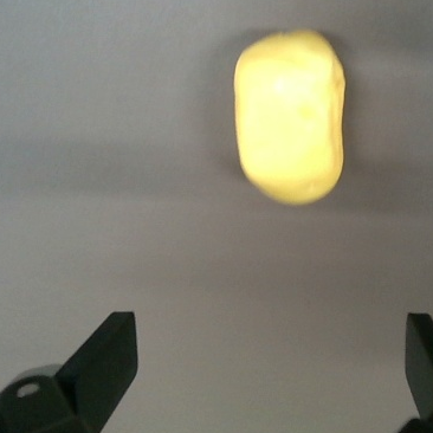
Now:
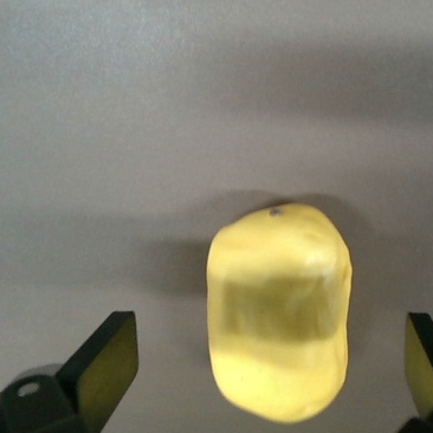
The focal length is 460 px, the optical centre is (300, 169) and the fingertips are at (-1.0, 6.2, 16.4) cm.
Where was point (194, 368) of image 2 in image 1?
[224, 181]
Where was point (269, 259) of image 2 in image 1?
[281, 64]
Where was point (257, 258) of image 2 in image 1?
[272, 63]
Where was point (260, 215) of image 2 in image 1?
[274, 35]
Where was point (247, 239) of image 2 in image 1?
[265, 50]
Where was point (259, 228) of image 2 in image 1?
[273, 41]
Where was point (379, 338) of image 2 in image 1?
[371, 152]
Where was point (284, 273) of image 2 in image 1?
[293, 74]
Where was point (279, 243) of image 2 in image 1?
[289, 51]
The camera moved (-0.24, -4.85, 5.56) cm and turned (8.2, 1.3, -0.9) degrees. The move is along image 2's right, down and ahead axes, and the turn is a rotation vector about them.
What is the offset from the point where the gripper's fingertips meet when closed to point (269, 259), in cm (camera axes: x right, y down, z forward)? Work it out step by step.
In image 1: (281, 64)
Lens distortion: small
Corrected for the turn = (281, 64) rotated by (-8.2, -1.3, 0.9) degrees = (272, 131)
Shift in y = 131 - 259 = -128 px
Pixels from centre = 131 - 169 = -38 px
Depth = (focal length · move down - pixels from centre · move ahead) / shift = (460 · (-4.85) - (-38) · 5.56) / (-128) = (-2231 - (-211.28)) / (-128) = -2019.72 / (-128) = 15.8 cm
Right of the camera = (x - centre x) · depth / focal length = (269 - 300) · 15.8 / 460 = -1.1 cm
Down from the camera = (y - centre y) · depth / focal length = (259 - 169) · 15.8 / 460 = 3.1 cm
Offset = (right, down, depth) - fingertips = (-1.1, 3.1, 15.8) - (-1.0, 6.2, 16.4) = (-0.1, -3.1, -0.6) cm
Between the fingers? no
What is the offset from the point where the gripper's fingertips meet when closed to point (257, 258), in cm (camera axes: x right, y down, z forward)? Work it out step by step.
In image 1: (272, 63)
Lens distortion: small
Corrected for the turn = (272, 63) rotated by (-8.2, -1.3, 0.9) degrees = (263, 130)
Shift in y = 130 - 258 = -128 px
Pixels from centre = 130 - 169 = -39 px
Depth = (focal length · move down - pixels from centre · move ahead) / shift = (460 · (-4.85) - (-39) · 5.56) / (-128) = (-2231 - (-216.84)) / (-128) = -2014.16 / (-128) = 15.7 cm
Right of the camera = (x - centre x) · depth / focal length = (257 - 300) · 15.7 / 460 = -1.5 cm
Down from the camera = (y - centre y) · depth / focal length = (258 - 169) · 15.7 / 460 = 3.0 cm
Offset = (right, down, depth) - fingertips = (-1.5, 3.0, 15.7) - (-1.0, 6.2, 16.4) = (-0.5, -3.2, -0.7) cm
Between the fingers? no
